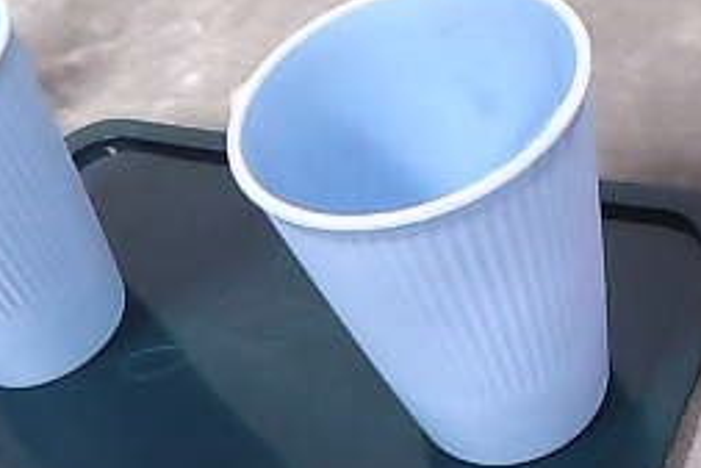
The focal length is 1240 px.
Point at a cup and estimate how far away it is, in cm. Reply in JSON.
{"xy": [408, 137], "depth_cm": 32.3}
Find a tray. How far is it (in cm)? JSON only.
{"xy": [231, 452], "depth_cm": 36.4}
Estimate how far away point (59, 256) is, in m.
0.371
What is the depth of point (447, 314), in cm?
27.8
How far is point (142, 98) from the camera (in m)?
0.490
